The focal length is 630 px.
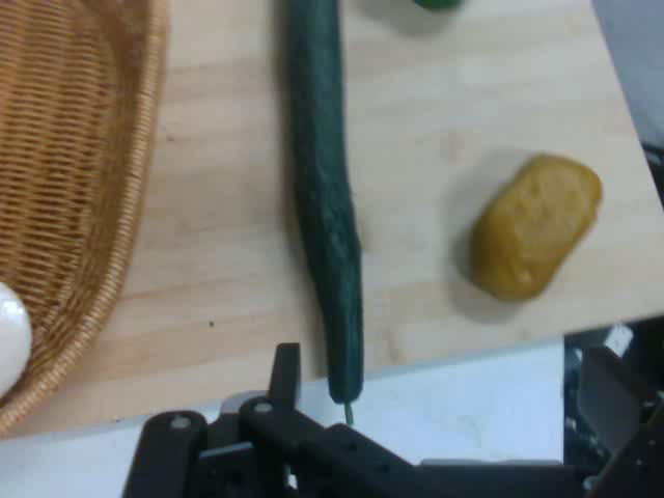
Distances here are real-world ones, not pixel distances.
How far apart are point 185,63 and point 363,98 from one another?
118mm

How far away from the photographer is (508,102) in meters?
0.41

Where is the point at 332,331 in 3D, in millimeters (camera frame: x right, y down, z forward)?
(0, 47, 354)

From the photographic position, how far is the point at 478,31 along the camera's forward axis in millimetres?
427

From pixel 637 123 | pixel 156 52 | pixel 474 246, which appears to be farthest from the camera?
pixel 637 123

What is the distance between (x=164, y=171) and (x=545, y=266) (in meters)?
0.23

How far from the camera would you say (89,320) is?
321 millimetres

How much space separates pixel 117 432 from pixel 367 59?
0.28 meters

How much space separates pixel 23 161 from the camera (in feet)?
1.25

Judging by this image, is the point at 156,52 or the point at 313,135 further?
the point at 313,135

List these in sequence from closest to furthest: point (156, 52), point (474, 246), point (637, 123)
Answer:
point (156, 52), point (474, 246), point (637, 123)

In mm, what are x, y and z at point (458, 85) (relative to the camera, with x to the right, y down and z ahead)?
(83, -108, 417)

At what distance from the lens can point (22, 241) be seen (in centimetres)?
37.0

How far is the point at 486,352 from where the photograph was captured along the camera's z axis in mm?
375

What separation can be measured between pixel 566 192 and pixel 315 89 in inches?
6.12

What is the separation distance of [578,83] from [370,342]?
22.3cm

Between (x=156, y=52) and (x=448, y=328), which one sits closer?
(x=156, y=52)

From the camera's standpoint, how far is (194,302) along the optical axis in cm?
37.3

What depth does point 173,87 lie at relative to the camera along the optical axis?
407mm

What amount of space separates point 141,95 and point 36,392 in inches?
6.07

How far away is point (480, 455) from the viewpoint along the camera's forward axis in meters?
0.36

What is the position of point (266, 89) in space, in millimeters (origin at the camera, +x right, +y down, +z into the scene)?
(-43, -103, 410)
